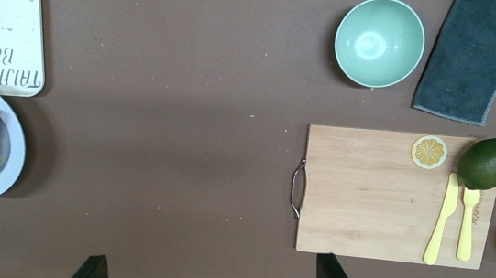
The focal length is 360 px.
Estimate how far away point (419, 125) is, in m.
0.601
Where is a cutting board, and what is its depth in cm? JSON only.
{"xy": [372, 205], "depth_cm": 62.0}
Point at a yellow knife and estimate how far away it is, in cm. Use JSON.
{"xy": [451, 197], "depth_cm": 60.4}
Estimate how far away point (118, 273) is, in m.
0.702
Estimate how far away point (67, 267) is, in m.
0.710
